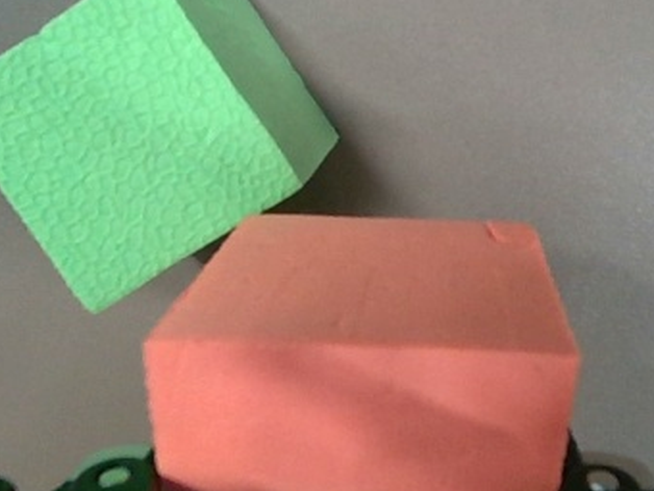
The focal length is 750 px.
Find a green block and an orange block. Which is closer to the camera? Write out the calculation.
Green block: at (152, 122), depth ≈ 16.5 cm
Orange block: at (362, 382), depth ≈ 10.5 cm
Comparison: 10.5 < 16.5
Closer: orange block
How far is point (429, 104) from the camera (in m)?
0.223
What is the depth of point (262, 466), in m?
0.109
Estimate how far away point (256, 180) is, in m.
0.167
